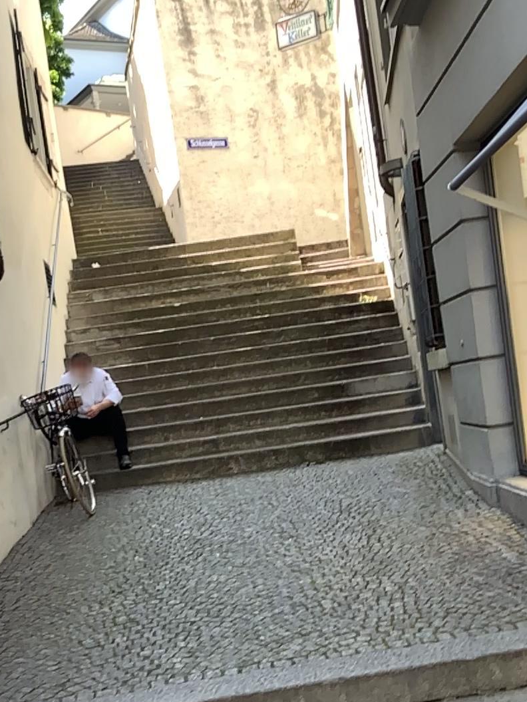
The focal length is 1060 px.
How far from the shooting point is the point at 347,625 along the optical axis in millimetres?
4343

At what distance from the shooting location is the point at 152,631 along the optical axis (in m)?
4.59

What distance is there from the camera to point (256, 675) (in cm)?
385

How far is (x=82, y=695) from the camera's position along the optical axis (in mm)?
3879
